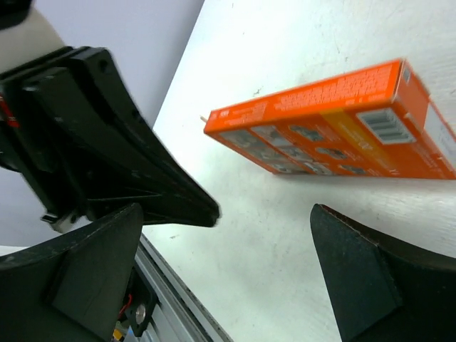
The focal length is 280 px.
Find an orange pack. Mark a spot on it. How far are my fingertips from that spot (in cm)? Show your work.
Where the fingertips would meet: pixel (221, 205), depth ≈ 14.9 cm
Orange pack: pixel (369, 121), depth ≈ 15.1 cm
Ahead = object depth − fingertip depth = 15.1 − 14.9 = 0.2 cm
Right of the fingertips ≈ 8.0 cm
Down from the fingertips ≈ -4.5 cm
Distance = √(ahead² + right² + down²) = √(0.2² + 8.0² + (-4.5)²) = 9.2 cm
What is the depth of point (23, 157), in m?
0.152
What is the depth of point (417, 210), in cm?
19.2
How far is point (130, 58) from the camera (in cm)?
72.2
